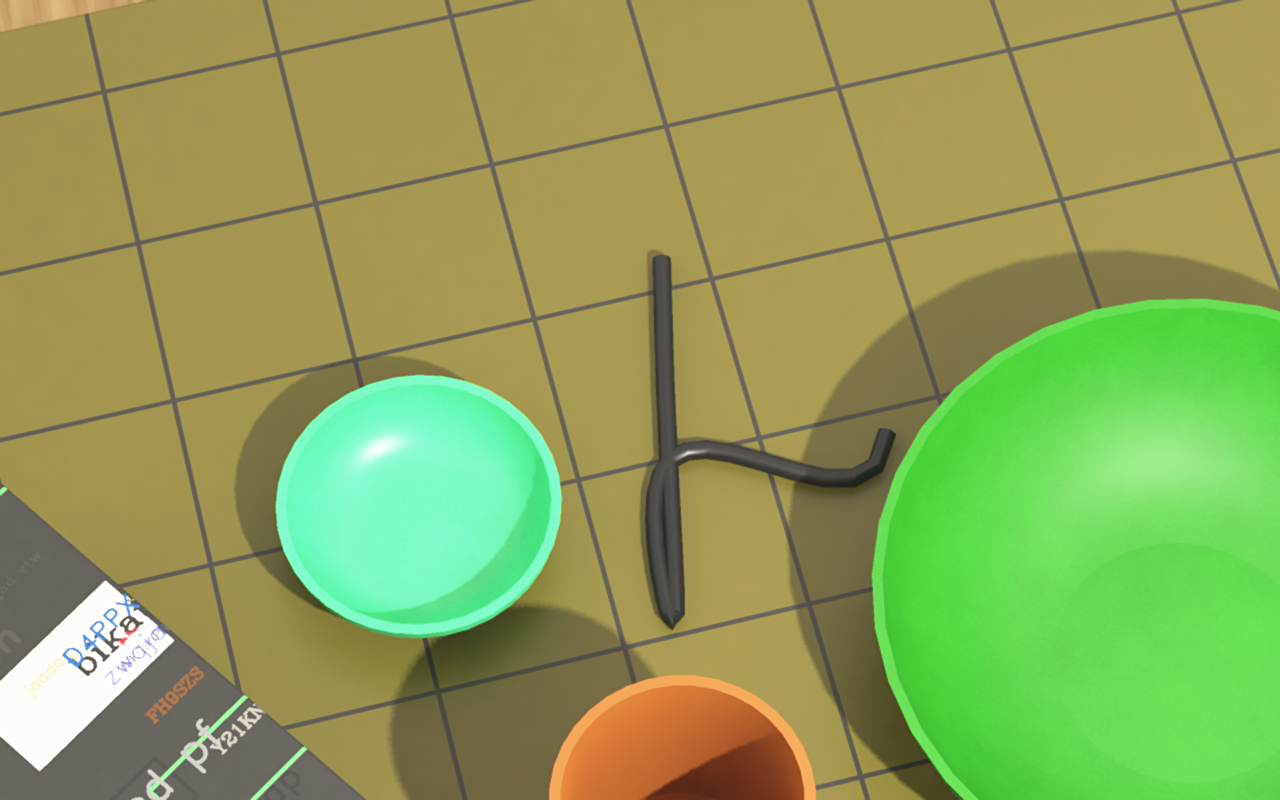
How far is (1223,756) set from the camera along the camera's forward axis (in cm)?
116.0

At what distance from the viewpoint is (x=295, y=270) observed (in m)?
1.238

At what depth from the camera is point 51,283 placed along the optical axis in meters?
1.236

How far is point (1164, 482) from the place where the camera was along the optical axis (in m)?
1.195

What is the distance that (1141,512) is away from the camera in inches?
46.99

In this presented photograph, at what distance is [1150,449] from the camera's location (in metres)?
1.194

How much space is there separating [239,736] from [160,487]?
133mm

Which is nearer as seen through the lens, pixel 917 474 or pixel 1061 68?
pixel 917 474

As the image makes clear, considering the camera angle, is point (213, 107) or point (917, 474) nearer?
point (917, 474)

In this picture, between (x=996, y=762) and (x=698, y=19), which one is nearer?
(x=996, y=762)

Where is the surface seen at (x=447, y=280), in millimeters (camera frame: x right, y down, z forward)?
(-61, -38, 1236)

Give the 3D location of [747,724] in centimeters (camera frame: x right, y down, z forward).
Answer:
(3.0, 9.1, 109.0)

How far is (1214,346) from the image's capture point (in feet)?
3.873

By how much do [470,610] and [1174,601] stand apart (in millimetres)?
214

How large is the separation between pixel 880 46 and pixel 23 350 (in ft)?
0.968

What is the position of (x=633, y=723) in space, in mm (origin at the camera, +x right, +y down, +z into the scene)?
(-2, 91, 1097)

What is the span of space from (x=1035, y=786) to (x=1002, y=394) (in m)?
0.118

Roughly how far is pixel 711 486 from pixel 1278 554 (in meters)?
0.175

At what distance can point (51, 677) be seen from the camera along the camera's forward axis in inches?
43.43

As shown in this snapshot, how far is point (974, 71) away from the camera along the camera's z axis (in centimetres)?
127.1

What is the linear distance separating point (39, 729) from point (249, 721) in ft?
0.194
